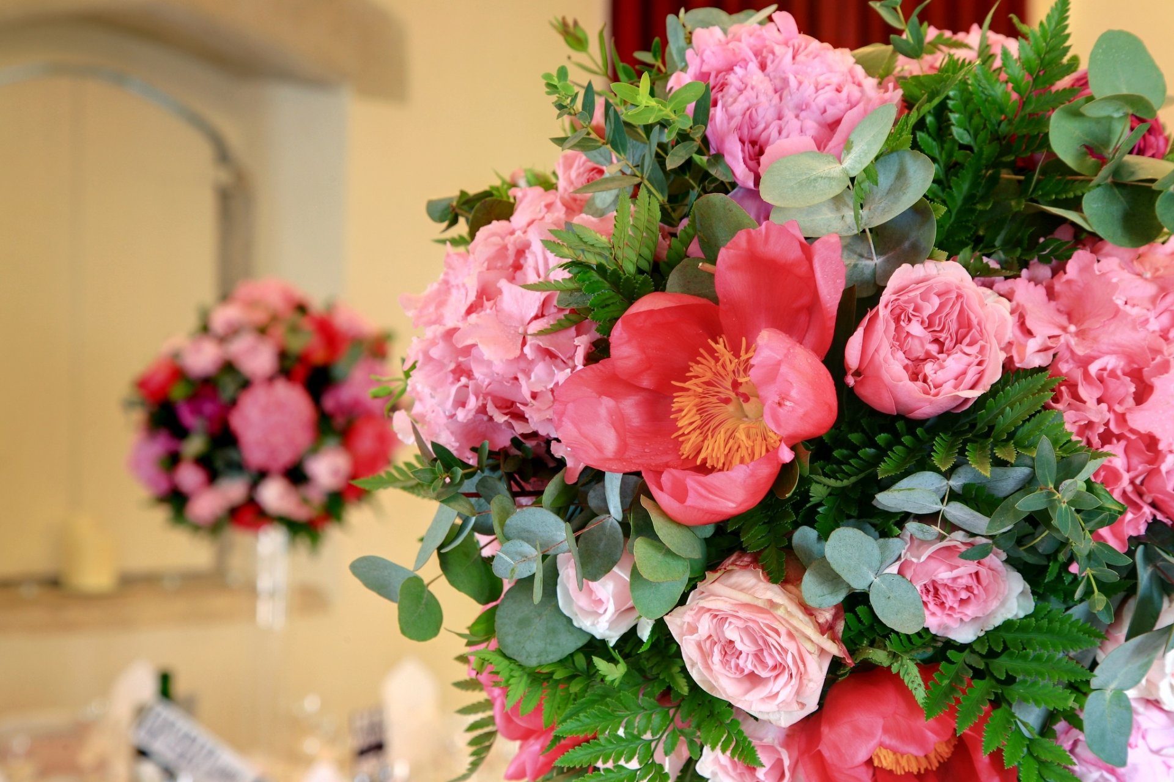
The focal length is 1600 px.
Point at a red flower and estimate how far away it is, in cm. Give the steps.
Pixel: (714, 379)
Endpoints: (622, 471), (838, 238)
Size in pixels = √((838 − 622)² + (471 − 238)²) = 318 px
Physical size ≈ 14.3 cm
Distance = focal length × physical size ÷ size in pixels = 1600 × 14.3 ÷ 318 = 71.9 cm
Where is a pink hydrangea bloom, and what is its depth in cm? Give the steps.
Pixel: (493, 335)
Endpoints: (455, 452), (543, 191)
Size in pixels = √((543 − 455)² + (452 − 191)²) = 275 px
Physical size ≈ 13.6 cm
Distance = focal length × physical size ÷ size in pixels = 1600 × 13.6 ÷ 275 = 79.1 cm
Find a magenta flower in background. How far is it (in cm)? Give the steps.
Pixel: (778, 94)
Endpoints: (671, 80), (898, 101)
Size in pixels = √((898 − 671)² + (101 − 80)²) = 228 px
Physical size ≈ 10.8 cm
Distance = focal length × physical size ÷ size in pixels = 1600 × 10.8 ÷ 228 = 75.8 cm
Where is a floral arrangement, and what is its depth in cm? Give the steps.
Pixel: (264, 413)
Endpoints: (149, 491), (381, 334)
Size in pixels = √((381 − 149)² + (491 − 334)²) = 280 px
Physical size ≈ 42.3 cm
Distance = focal length × physical size ÷ size in pixels = 1600 × 42.3 ÷ 280 = 241.7 cm
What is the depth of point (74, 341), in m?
3.129
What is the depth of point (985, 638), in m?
0.730
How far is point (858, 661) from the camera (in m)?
0.735
